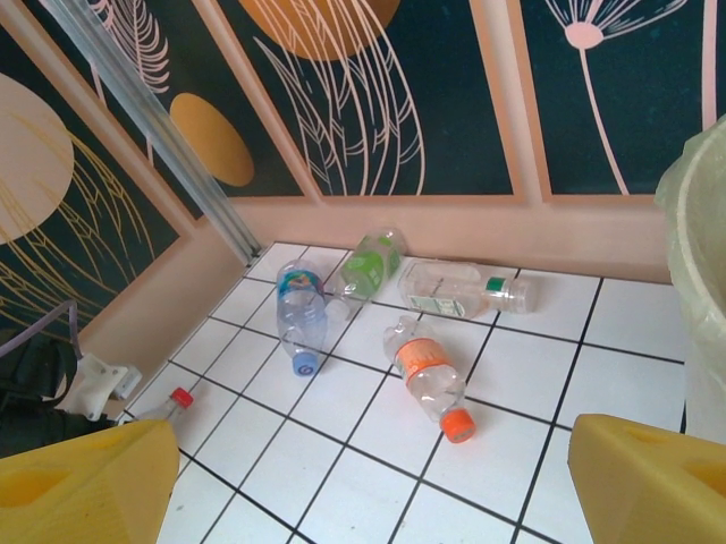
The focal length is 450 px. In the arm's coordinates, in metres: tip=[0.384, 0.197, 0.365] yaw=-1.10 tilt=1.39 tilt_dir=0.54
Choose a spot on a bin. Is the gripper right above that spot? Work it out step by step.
Bin: pixel (698, 285)
Spot straight below the gripper: below the image
Offset right in the image ≈ 0.098 m
Offset up in the image ≈ 0.062 m
Image right, in the arm's axes = (cos(yaw), sin(yaw)) = (cos(-1.10), sin(-1.10)) = (0.454, -0.891)
Image up, in the arm's axes = (-sin(yaw), cos(yaw)) = (0.891, 0.454)
Move = offset right · image right + offset up · image up = 0.098 · (0.454, -0.891) + 0.062 · (0.891, 0.454) = (0.100, -0.059) m
Target = tip + move = (0.384, 0.197) + (0.100, -0.059) = (0.484, 0.138) m
Length of the move = √(0.100² + (-0.059)²) = 0.116 m
Lined up (within 0.02 m)? 0.116 ≥ 0.02, so no
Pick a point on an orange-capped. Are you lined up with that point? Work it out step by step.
Orange-capped: pixel (429, 380)
Spot straight below the gripper: below the image
Offset right in the image ≈ -0.047 m
Offset up in the image ≈ 0.247 m
Image right, in the arm's axes = (cos(yaw), sin(yaw)) = (cos(-1.10), sin(-1.10)) = (0.454, -0.891)
Image up, in the arm's axes = (-sin(yaw), cos(yaw)) = (0.891, 0.454)
Move = offset right · image right + offset up · image up = -0.047 · (0.454, -0.891) + 0.247 · (0.891, 0.454) = (0.199, 0.154) m
Target = tip + move = (0.384, 0.197) + (0.199, 0.154) = (0.583, 0.351) m
Length of the move = √(0.199² + 0.154²) = 0.252 m
Lined up (within 0.02 m)? 0.252 ≥ 0.02, so no
